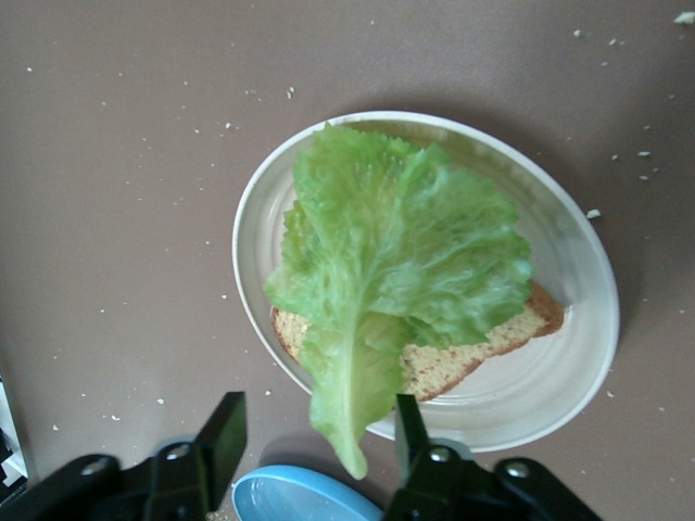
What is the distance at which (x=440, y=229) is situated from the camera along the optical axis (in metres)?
0.162

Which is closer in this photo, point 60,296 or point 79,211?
point 79,211

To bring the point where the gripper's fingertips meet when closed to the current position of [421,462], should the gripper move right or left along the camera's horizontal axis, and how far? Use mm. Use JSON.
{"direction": "right", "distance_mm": 30}

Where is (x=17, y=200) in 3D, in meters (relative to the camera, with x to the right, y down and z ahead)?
(-0.298, -0.056, 0.374)

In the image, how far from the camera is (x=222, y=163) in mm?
253

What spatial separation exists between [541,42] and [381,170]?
0.255 ft

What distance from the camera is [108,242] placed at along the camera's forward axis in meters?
0.345

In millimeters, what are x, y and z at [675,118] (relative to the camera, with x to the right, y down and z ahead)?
(119, -53, 153)

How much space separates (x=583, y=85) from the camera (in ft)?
0.523

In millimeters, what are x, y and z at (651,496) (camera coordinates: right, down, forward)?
(171, 133, 237)

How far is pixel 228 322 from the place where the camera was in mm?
328

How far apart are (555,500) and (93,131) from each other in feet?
1.080

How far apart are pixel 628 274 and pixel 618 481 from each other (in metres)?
0.139

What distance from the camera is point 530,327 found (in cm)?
19.4

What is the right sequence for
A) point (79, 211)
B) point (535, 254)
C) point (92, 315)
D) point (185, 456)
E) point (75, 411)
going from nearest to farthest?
point (185, 456) → point (535, 254) → point (79, 211) → point (92, 315) → point (75, 411)

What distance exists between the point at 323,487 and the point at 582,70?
338 millimetres

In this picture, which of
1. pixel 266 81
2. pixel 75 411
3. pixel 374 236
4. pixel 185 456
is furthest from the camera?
pixel 75 411

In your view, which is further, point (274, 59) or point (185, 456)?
point (274, 59)

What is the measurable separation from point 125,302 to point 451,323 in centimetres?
32.0

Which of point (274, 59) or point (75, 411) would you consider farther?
point (75, 411)

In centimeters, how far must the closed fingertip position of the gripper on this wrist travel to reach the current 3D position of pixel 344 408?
1.1

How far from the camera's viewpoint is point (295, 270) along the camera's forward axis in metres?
0.181

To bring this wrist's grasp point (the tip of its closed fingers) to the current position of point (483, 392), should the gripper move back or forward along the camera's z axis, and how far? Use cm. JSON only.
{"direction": "forward", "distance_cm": 7.0}

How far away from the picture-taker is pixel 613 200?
174 millimetres

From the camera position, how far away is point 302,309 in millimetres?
182

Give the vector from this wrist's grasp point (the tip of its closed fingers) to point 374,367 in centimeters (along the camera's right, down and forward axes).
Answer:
(2.1, -1.6, 1.1)

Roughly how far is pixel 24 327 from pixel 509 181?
0.580 metres
